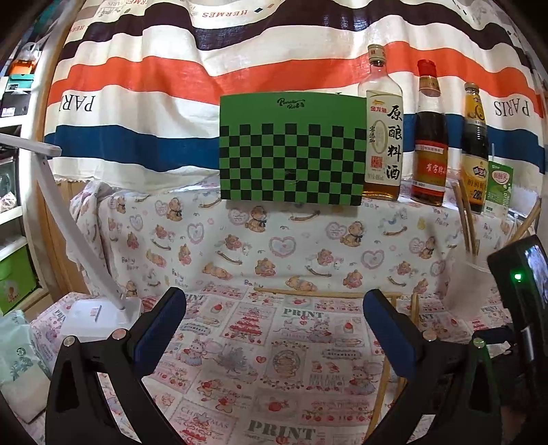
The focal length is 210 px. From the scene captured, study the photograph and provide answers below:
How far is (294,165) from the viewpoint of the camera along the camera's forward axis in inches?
9.04

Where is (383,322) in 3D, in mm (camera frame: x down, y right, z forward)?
(43, 51, 80)

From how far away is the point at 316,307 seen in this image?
27.6cm

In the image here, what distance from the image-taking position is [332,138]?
0.213m

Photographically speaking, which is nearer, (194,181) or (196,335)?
(196,335)

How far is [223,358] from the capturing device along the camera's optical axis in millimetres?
186

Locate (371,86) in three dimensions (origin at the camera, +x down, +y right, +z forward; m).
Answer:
(-0.204, 0.142, 0.226)

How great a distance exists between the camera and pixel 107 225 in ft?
1.033

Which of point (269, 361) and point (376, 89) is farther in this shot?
point (376, 89)

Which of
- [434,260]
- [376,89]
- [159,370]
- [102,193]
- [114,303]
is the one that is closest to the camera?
[159,370]

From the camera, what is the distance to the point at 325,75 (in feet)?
0.970

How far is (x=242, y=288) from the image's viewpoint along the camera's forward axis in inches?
12.44

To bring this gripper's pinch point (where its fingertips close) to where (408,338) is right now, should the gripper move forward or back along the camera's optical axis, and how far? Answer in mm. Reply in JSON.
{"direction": "back", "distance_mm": 70}

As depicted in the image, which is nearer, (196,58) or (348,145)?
(348,145)

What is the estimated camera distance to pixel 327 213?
26.3 cm

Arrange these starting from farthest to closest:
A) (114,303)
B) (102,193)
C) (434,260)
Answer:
(102,193) > (434,260) > (114,303)

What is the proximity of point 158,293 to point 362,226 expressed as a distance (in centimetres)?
37.7

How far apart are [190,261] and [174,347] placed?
0.481 feet

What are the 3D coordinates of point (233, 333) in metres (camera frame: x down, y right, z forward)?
(0.124, -0.046, 0.223)

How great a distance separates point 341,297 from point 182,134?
350mm

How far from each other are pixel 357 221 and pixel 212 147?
0.804 ft

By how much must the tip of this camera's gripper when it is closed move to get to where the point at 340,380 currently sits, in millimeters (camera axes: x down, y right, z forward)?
(112, 66, 27)

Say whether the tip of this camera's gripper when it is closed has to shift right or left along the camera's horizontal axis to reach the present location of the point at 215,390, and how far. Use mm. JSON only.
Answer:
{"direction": "left", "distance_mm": 52}

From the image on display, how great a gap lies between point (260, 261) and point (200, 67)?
1.043 feet

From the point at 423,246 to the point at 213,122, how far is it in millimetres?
375

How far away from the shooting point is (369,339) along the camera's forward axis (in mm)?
207

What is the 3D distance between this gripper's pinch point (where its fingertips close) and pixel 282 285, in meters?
0.184
